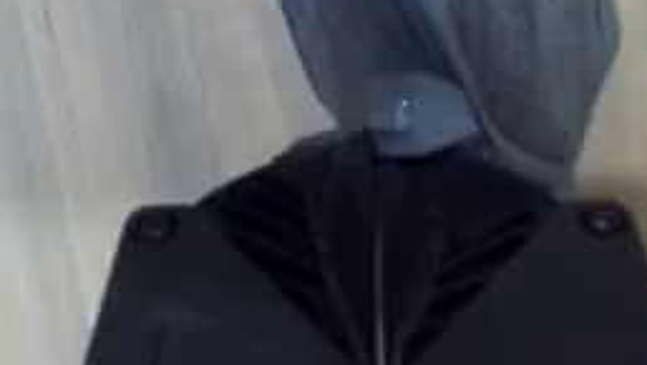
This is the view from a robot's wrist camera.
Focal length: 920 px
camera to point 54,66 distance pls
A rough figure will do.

29 cm

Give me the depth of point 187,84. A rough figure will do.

28 cm

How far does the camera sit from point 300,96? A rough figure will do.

27 cm

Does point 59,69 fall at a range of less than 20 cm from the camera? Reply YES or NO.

NO

